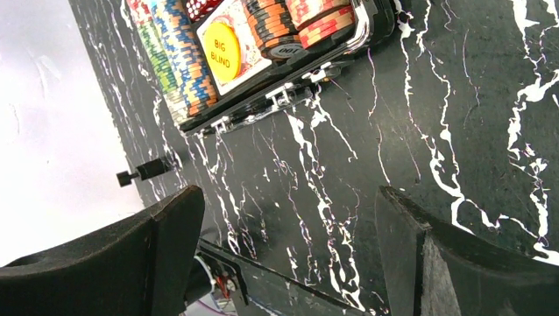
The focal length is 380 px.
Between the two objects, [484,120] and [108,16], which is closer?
[484,120]

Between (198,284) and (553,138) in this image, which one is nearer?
(553,138)

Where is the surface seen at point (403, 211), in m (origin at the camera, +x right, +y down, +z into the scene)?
(0.036, 0.015, 0.107)

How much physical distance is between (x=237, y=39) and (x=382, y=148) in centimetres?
14.1

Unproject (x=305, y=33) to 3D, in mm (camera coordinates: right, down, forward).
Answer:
(15, -72, 219)

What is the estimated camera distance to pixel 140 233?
0.320ft

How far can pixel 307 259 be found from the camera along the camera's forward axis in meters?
0.402

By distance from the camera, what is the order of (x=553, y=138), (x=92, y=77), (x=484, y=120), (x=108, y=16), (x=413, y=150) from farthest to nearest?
(x=92, y=77), (x=108, y=16), (x=413, y=150), (x=484, y=120), (x=553, y=138)

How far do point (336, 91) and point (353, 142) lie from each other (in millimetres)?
41

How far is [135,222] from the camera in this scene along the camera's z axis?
0.104 m

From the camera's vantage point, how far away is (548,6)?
0.536ft

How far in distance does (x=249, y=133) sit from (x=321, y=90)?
125mm

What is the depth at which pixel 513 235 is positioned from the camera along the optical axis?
215mm

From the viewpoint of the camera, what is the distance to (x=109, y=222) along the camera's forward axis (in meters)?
0.825

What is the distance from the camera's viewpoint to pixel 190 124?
396 mm

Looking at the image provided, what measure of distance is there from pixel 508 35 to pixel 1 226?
83.7 centimetres

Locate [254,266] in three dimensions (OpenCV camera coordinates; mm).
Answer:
(-32, 144, 512)

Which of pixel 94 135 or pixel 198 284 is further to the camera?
pixel 94 135

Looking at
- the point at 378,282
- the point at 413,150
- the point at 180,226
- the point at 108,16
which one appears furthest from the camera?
the point at 108,16

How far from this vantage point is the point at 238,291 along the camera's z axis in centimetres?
57.3

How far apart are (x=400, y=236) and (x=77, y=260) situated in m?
0.080

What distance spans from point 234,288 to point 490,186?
0.443 meters

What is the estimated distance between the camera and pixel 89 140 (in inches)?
31.05
